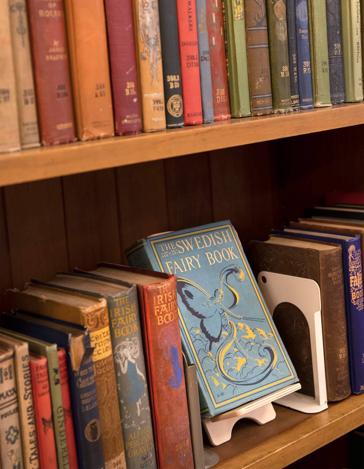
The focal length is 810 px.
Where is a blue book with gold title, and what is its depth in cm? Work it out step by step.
Location: (219, 315)
Edges: (180, 231), (256, 398)
Size in the image = √((256 − 180)² + (398 − 231)²) = 183 px
Actual size ≈ 21.8 cm
Distance = focal length × actual size / size in the image = 810 × 21.8 / 183 = 96.5 cm
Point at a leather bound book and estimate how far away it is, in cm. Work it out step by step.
Location: (330, 295)
Edges: (287, 236), (349, 394)
Size in the image = √((349 − 287)² + (394 − 236)²) = 170 px
Actual size ≈ 20.8 cm
Distance = focal length × actual size / size in the image = 810 × 20.8 / 170 = 99.1 cm
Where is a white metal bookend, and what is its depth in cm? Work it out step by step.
Location: (312, 315)
Edges: (288, 275), (318, 411)
Size in the image = √((318 − 288)² + (411 − 275)²) = 139 px
Actual size ≈ 17.0 cm
Distance = focal length × actual size / size in the image = 810 × 17.0 / 139 = 99.1 cm
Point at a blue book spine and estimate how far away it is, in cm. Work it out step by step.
Location: (350, 299)
Edges: (332, 233), (363, 391)
Size in the image = √((363 − 332)² + (391 − 233)²) = 161 px
Actual size ≈ 19.9 cm
Distance = focal length × actual size / size in the image = 810 × 19.9 / 161 = 100.1 cm
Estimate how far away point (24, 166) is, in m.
0.728
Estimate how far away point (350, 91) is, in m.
0.991
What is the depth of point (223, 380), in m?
0.926
